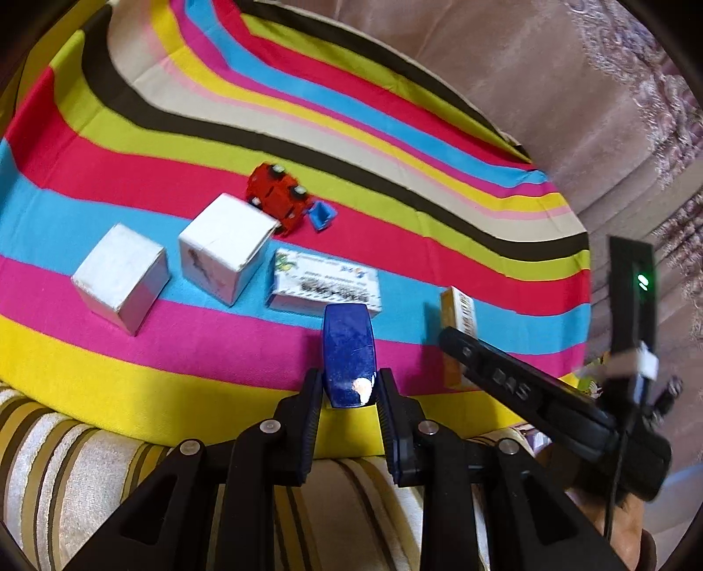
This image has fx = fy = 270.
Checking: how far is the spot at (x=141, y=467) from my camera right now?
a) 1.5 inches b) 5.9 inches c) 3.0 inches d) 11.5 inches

c

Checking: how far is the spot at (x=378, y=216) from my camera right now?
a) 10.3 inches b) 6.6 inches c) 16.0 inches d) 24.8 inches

a

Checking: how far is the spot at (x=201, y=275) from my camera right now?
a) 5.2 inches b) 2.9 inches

a

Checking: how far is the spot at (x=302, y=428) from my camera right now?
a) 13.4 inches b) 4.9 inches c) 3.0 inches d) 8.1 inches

c

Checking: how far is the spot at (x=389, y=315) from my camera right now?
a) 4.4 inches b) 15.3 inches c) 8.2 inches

c

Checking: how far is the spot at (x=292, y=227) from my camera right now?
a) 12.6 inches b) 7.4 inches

b

